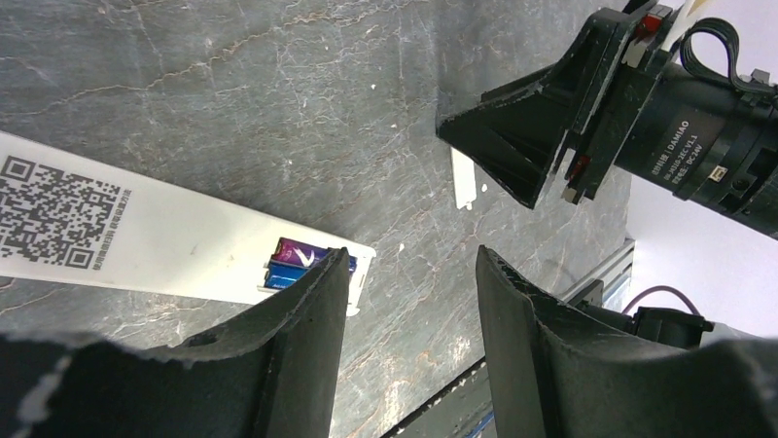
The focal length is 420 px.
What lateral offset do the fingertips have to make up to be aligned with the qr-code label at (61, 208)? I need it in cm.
9.5 cm to the left.
